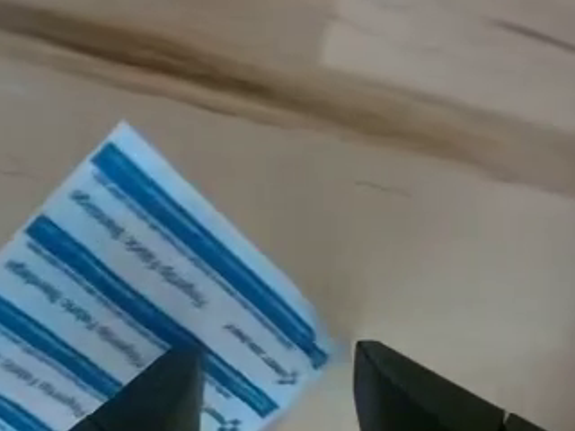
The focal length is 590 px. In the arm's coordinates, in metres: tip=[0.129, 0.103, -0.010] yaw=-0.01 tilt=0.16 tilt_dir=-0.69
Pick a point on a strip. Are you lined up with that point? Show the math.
Strip: at (112, 295)
Going straight down, the gripper lands at: (286, 360)
Error right in the image ≈ -0.031 m
Error up in the image ≈ 0.017 m
Image right, in the arm's axes = (cos(yaw), sin(yaw)) = (cos(-0.01), sin(-0.01)) = (1.000, -0.010)
Image up, in the arm's axes = (-sin(yaw), cos(yaw)) = (0.010, 1.000)
Move = error right × image right + error up × image up = -0.031 × (1.000, -0.010) + 0.017 × (0.010, 1.000) = (-0.031, 0.017) m
Target = tip + move = (0.129, 0.103) + (-0.031, 0.017) = (0.098, 0.120) m
Distance to move = √((-0.031)² + 0.017²) = 0.035 m
Lined up (within 0.02 m)? 0.035 ≥ 0.02, so no
